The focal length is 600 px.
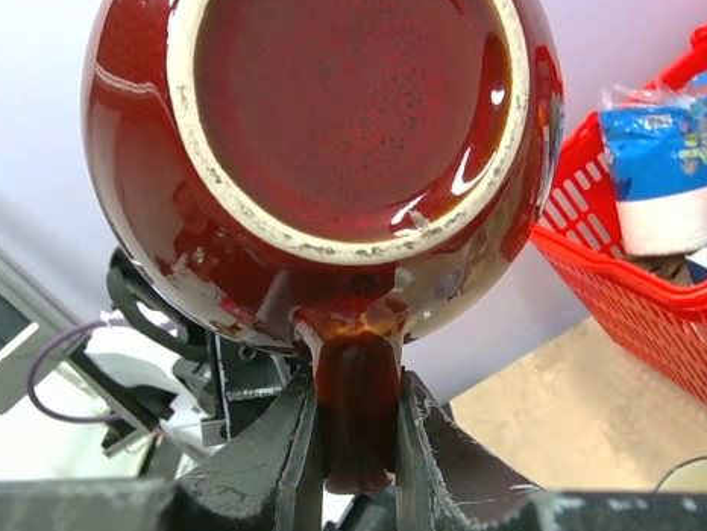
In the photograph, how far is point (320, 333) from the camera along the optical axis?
4.17 inches

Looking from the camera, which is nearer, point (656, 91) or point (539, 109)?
point (539, 109)

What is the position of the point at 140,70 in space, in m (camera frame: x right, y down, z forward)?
(-0.034, -0.031, 0.098)

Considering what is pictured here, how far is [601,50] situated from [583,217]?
186 mm

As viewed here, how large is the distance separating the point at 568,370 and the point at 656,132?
1.009 ft

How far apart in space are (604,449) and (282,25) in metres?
0.624

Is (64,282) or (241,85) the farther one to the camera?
(64,282)

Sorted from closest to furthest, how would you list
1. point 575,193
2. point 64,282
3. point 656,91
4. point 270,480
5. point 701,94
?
1. point 270,480
2. point 701,94
3. point 656,91
4. point 575,193
5. point 64,282

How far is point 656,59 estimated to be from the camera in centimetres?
67.8

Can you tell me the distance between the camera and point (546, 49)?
11.2 cm

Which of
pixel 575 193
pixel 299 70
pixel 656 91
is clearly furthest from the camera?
pixel 575 193

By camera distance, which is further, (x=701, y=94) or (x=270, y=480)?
(x=701, y=94)

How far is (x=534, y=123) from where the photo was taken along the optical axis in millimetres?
109

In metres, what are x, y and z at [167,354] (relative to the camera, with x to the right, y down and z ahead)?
(-0.133, 0.064, 0.427)

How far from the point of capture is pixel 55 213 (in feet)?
2.380

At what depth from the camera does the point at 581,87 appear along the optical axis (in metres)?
0.685

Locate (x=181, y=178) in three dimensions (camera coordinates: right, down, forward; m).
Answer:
(-0.028, -0.014, 0.098)

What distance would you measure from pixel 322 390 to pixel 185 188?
0.044 meters

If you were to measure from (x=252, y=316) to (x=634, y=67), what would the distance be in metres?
0.702

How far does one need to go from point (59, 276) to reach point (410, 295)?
2.481 feet

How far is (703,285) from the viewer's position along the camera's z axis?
1.202 ft

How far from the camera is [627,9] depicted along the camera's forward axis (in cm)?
65.7

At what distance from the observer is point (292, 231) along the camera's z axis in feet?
0.310
